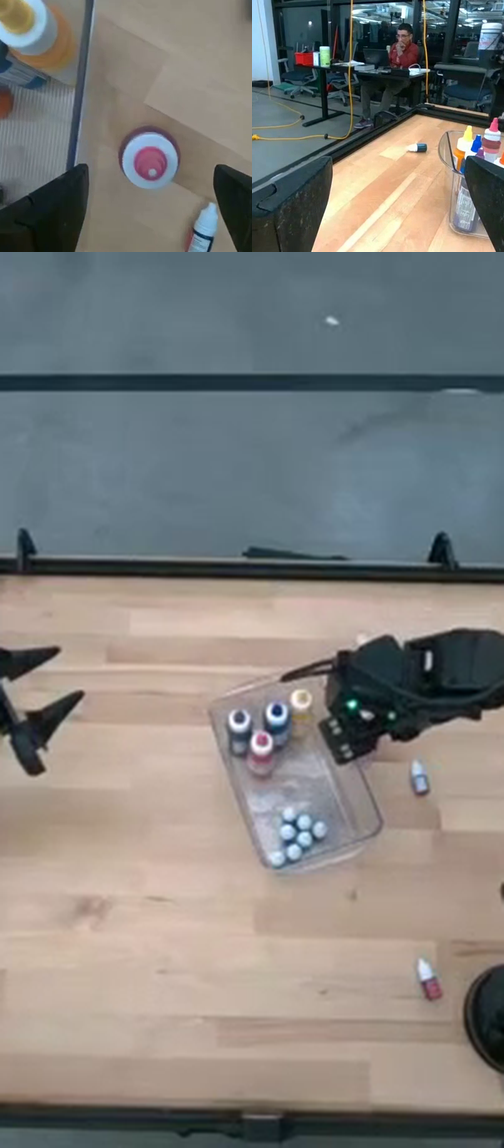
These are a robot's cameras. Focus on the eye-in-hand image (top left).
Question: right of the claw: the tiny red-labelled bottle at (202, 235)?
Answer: Yes

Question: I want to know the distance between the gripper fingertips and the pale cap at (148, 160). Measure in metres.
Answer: It measures 0.008 metres.

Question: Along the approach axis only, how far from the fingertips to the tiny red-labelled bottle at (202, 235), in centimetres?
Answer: The tiny red-labelled bottle at (202, 235) is 6.3 centimetres ahead.

